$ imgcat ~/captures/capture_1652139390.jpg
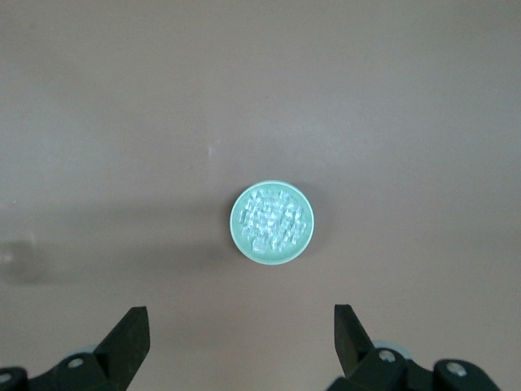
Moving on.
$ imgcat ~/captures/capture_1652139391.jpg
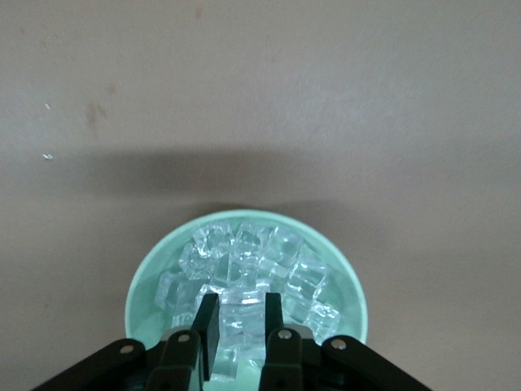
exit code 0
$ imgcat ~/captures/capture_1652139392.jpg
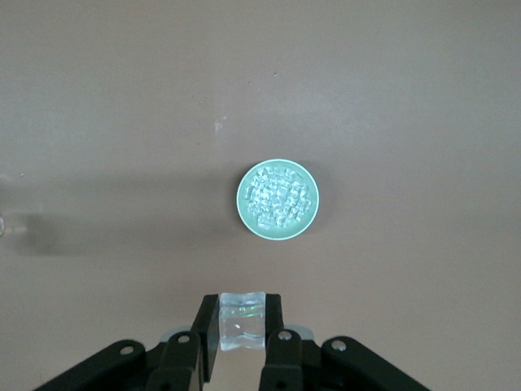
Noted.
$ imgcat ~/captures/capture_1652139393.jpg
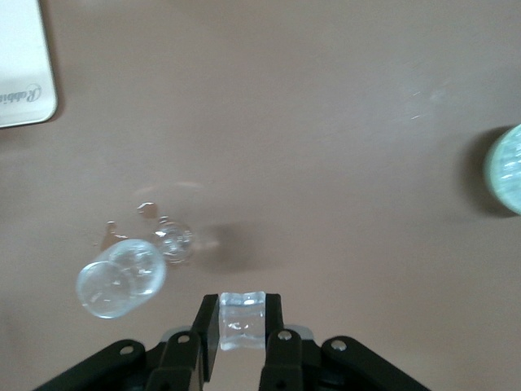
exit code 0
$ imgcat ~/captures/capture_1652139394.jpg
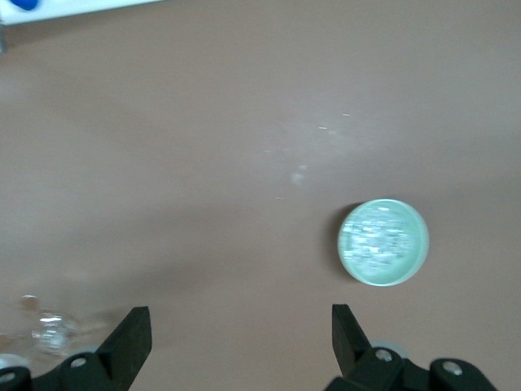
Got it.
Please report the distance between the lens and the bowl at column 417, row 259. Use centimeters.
49 cm.
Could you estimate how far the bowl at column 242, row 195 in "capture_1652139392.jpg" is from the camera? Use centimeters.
53 cm.
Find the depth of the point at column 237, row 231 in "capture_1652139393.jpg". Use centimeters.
51 cm.
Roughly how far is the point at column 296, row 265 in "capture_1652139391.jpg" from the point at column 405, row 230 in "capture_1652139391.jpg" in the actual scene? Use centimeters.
8 cm.
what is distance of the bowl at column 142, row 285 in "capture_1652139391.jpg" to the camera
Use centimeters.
18 cm.
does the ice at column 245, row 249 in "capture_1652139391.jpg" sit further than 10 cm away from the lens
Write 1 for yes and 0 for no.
1
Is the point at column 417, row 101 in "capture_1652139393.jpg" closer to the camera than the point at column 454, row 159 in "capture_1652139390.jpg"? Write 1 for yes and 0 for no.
1
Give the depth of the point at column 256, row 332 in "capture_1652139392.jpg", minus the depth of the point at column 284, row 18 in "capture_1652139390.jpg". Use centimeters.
-37 cm.
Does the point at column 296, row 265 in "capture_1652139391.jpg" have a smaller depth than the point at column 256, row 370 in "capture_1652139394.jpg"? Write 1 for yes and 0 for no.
1
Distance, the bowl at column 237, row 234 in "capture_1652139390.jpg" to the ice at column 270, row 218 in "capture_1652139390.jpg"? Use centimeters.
6 cm.
